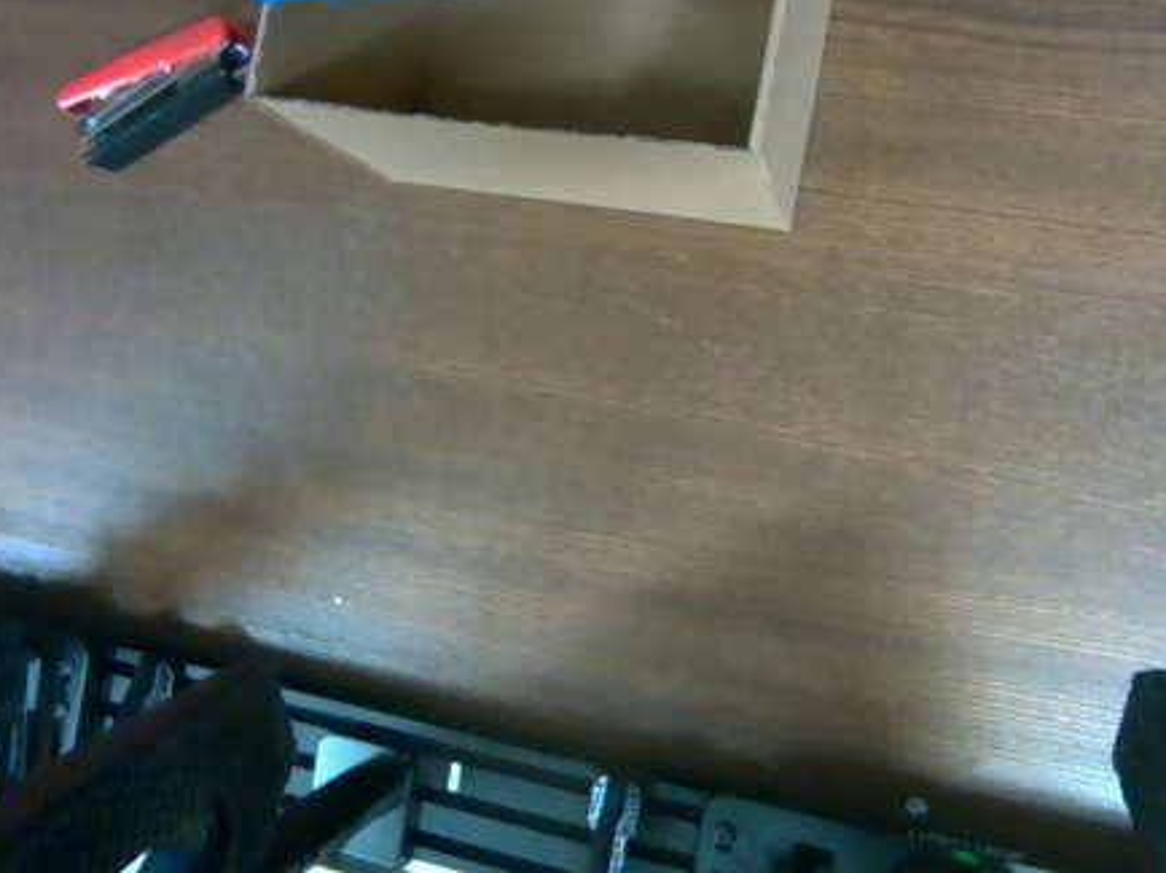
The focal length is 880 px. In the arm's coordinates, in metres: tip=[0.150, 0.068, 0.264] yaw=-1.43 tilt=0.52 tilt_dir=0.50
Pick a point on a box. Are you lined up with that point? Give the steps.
Box: at (603, 89)
Where the gripper would land: (836, 506)
Offset right in the picture: about -0.105 m
Offset up in the picture: about 0.186 m
Picture right, in the arm's axes = (cos(yaw), sin(yaw)) = (cos(-1.43), sin(-1.43)) = (0.140, -0.990)
Picture up, in the arm's axes = (-sin(yaw), cos(yaw)) = (0.990, 0.140)
Move = offset right * picture right + offset up * picture up = -0.105 * (0.140, -0.990) + 0.186 * (0.990, 0.140) = (0.169, 0.130) m
Goal = tip + move = (0.150, 0.068) + (0.169, 0.130) = (0.319, 0.198) m
Length of the move = sqrt(0.169^2 + 0.130^2) = 0.213 m
Lined up (within 0.02 m)? 0.213 >= 0.02, so no
